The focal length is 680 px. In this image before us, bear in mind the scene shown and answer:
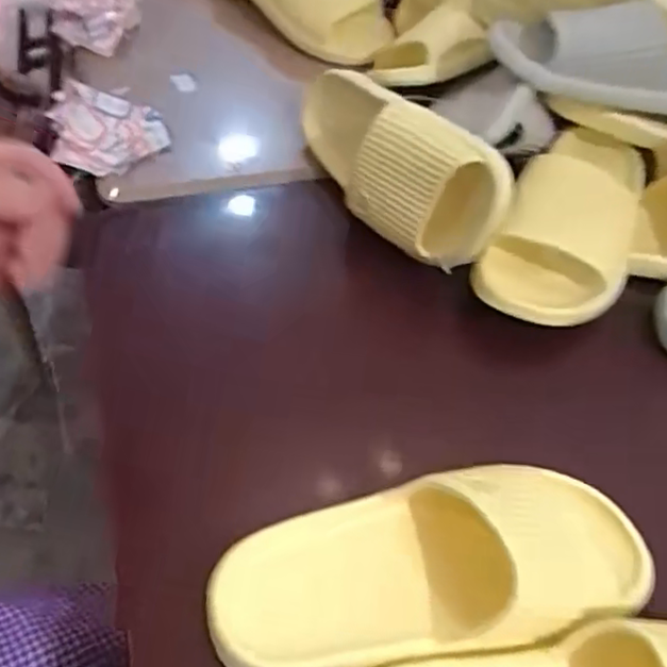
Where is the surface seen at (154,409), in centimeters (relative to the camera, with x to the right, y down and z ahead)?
(-20.1, 8.2, 73.5)

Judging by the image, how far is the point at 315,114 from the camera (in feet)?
2.107

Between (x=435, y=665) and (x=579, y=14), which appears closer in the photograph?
(x=435, y=665)

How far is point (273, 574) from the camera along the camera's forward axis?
37.3 cm

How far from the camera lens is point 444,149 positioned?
20.41 inches

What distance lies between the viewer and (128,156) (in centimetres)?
61.8

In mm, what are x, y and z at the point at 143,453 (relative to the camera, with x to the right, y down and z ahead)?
(-220, 135, 755)

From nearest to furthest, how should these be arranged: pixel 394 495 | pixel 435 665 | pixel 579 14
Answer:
pixel 435 665
pixel 394 495
pixel 579 14

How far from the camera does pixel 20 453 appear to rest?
3.998ft

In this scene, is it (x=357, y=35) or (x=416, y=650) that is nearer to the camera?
(x=416, y=650)

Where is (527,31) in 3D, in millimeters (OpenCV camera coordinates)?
(174, -279, 630)

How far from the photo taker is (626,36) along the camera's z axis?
0.624 m

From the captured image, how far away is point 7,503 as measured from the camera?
1.184 metres

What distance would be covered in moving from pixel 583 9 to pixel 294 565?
1.772ft

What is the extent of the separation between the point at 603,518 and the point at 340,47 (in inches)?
23.39

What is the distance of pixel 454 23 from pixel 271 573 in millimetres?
561

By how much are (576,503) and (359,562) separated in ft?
0.446

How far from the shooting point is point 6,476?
120.4cm

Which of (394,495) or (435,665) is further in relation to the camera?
(394,495)

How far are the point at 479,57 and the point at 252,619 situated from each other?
0.573 m

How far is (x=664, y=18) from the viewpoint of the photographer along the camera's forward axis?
0.610m

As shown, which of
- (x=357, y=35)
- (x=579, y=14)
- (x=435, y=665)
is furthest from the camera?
(x=357, y=35)

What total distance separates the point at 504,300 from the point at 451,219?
73mm
